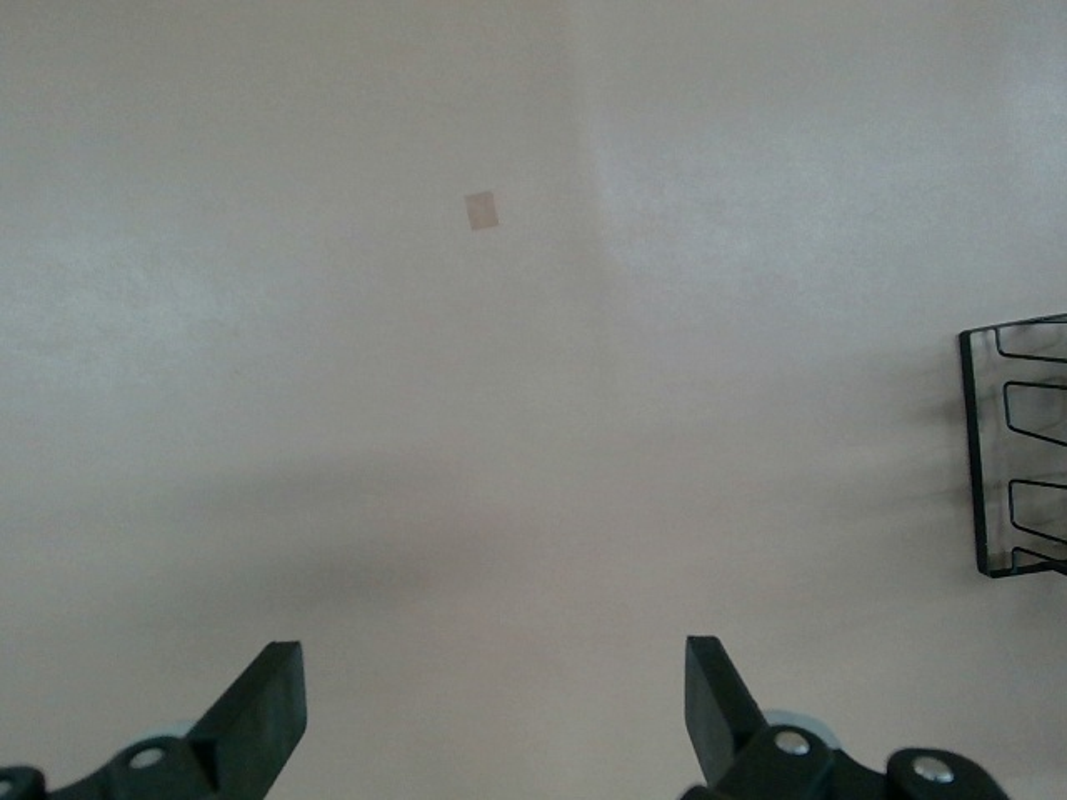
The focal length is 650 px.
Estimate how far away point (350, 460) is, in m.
0.568
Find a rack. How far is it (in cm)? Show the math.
Location: (1012, 362)
Edges: (1012, 322), (1012, 574)
Apparent span = 574 - 322 = 252 px
Physical span ≈ 22.9 cm
Distance from the camera = focal length × physical span / apparent span = 650 × 22.9 / 252 = 59.1 cm
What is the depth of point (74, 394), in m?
0.557
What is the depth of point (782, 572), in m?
0.586
